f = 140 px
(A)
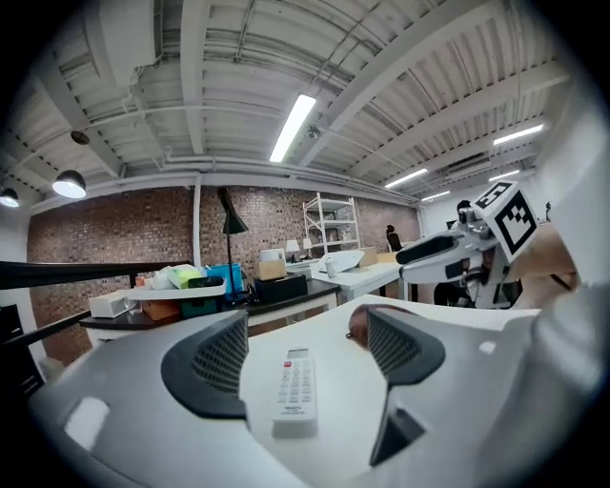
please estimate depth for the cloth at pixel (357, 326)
0.24m
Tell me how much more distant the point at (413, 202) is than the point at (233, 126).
3.56m
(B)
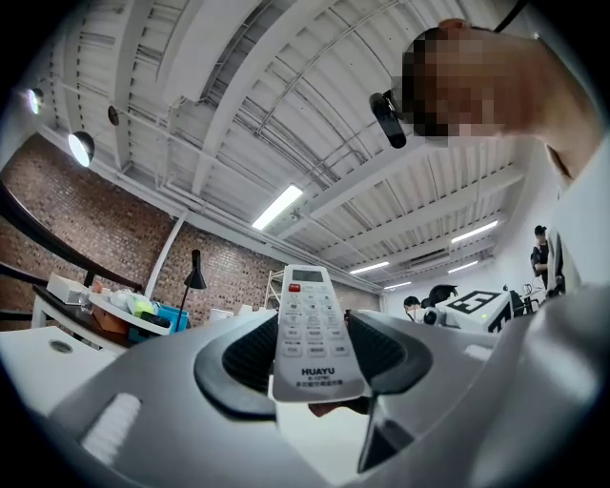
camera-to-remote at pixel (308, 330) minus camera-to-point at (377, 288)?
-5.71m
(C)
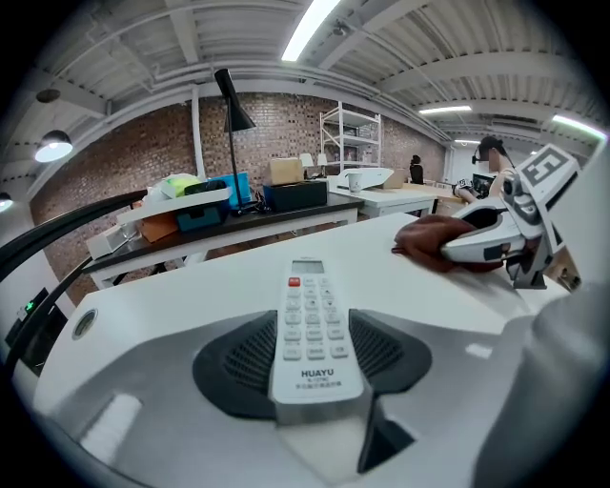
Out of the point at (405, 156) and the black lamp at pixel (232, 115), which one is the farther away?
The point at (405, 156)
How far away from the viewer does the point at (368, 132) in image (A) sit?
2.24m
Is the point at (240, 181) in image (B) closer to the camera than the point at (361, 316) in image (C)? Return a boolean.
False
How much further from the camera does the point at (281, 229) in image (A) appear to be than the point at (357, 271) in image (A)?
2.03m
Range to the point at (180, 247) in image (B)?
2.15m
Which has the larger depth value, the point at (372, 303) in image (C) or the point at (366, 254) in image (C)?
The point at (366, 254) in image (C)
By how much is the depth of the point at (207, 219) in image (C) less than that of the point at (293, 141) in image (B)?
1.34m
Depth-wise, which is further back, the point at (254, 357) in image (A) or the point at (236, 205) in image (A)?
The point at (236, 205) in image (A)
